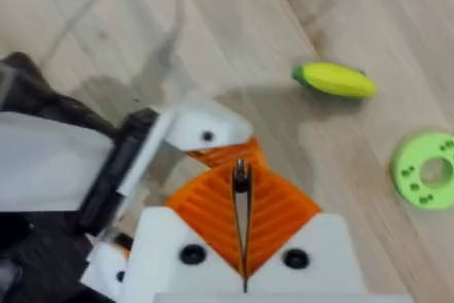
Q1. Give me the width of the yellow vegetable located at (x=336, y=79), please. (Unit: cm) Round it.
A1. about 4 cm

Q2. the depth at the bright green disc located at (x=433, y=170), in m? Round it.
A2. about 0.45 m

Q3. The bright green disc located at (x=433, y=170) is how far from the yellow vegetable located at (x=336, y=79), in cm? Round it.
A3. about 17 cm

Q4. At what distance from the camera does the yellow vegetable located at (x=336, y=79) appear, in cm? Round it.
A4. about 41 cm

